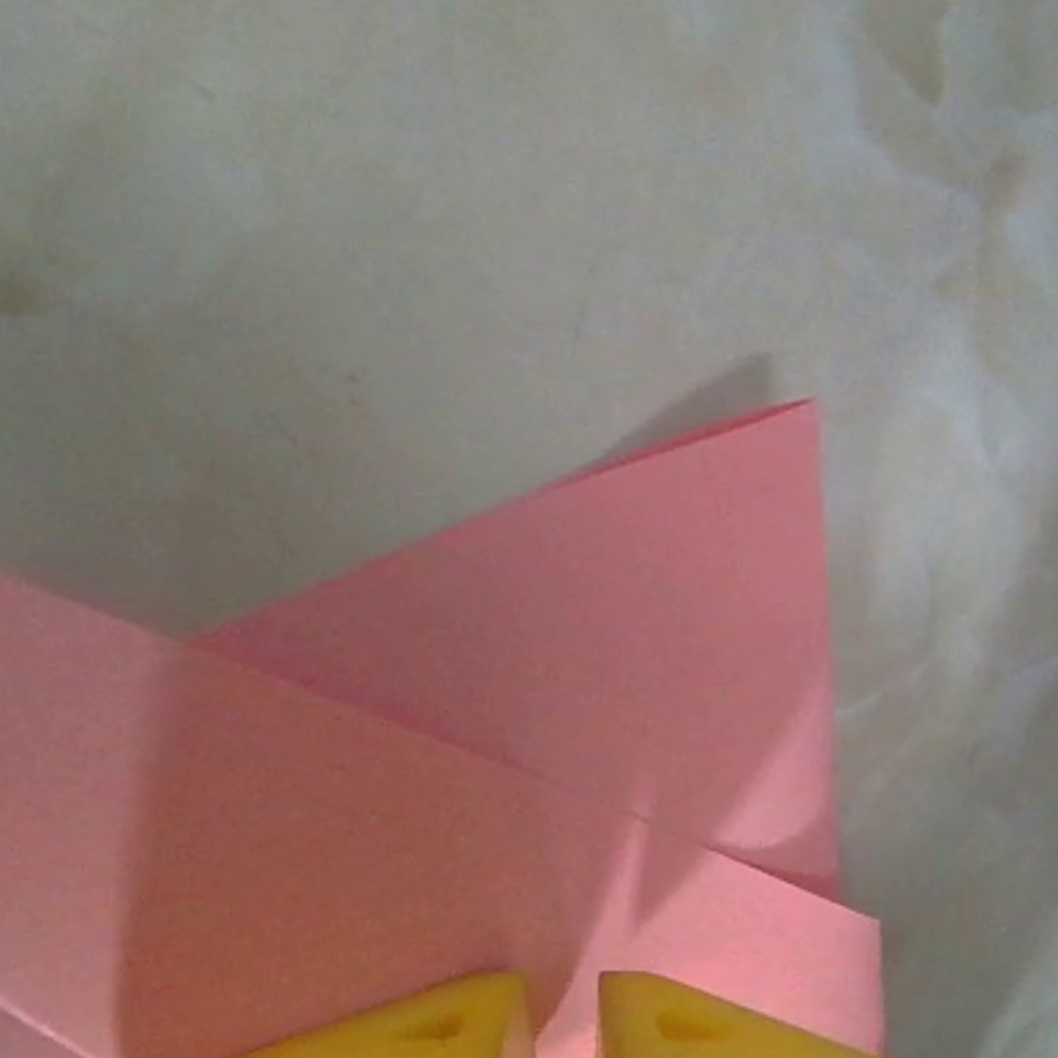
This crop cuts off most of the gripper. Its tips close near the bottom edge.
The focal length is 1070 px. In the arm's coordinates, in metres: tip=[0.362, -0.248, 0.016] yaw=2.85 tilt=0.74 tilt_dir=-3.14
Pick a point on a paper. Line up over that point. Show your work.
Paper: pixel (610, 635)
Going straight down, the gripper lands at: (554, 1020)
Error right in the image: about 0.006 m
Error up in the image: about 0.034 m
Image right, in the arm's axes = (cos(yaw), sin(yaw)) = (cos(2.85), sin(2.85)) = (-0.958, 0.287)
Image up, in the arm's axes = (-sin(yaw), cos(yaw)) = (-0.287, -0.958)
Move = error right * image right + error up * image up = 0.006 * (-0.958, 0.287) + 0.034 * (-0.287, -0.958) = (-0.016, -0.031) m
Target = tip + move = (0.362, -0.248) + (-0.016, -0.031) = (0.346, -0.279) m
Distance to move = sqrt((-0.016)^2 + (-0.031)^2) = 0.035 m
Lined up to begin with (within 0.02 m)? 0.035 >= 0.02, so no
